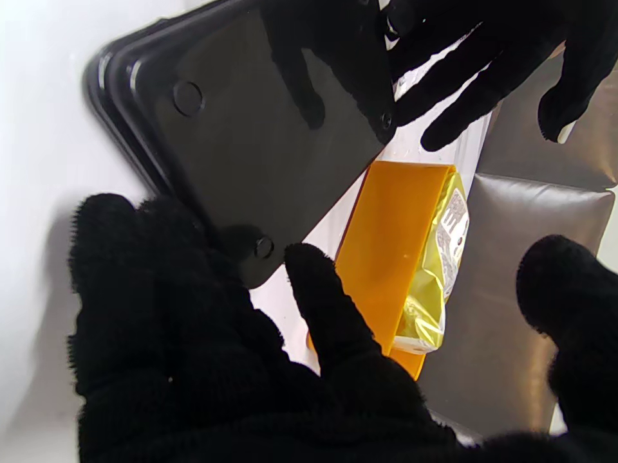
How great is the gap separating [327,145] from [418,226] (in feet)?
0.320

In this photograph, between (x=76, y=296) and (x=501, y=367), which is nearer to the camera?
(x=76, y=296)

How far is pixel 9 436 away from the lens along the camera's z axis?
11.4 centimetres

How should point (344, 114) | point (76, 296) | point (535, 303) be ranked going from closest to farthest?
1. point (535, 303)
2. point (76, 296)
3. point (344, 114)

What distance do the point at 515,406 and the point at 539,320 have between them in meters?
0.507

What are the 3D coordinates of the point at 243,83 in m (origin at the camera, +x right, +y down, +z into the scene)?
(-0.021, -0.048, 0.115)

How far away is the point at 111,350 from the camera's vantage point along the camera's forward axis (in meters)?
0.069

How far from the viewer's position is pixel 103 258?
8.1 centimetres

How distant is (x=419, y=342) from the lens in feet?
0.732

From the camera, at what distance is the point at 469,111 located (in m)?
0.225

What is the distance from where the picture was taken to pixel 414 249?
0.226m

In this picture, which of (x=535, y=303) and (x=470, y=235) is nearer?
(x=535, y=303)

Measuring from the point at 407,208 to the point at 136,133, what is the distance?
0.596 ft

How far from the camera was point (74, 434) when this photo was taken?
0.430 ft

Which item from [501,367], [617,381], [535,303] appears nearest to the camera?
[617,381]

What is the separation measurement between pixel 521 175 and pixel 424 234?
435 mm

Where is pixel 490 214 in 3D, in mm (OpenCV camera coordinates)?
(295, -28, 566)

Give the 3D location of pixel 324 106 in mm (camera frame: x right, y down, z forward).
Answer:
(7, -54, 151)

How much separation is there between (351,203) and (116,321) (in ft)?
0.669

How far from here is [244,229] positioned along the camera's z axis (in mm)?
130

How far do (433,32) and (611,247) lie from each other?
1.474ft

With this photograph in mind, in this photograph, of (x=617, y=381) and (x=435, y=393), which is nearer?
(x=617, y=381)

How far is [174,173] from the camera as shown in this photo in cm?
10.5
